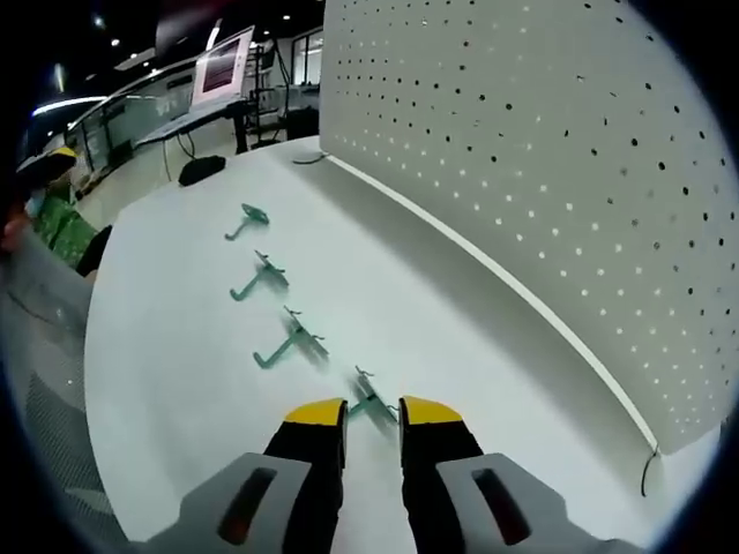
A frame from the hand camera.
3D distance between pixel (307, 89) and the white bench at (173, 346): 305.8 cm
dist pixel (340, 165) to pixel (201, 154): 369.6 cm
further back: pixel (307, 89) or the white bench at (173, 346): pixel (307, 89)
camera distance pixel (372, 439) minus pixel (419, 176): -12.8 cm
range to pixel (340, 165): 36.1 cm
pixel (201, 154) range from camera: 252.1 cm
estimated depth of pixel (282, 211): 26.2 cm
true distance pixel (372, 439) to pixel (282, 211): 24.8 cm
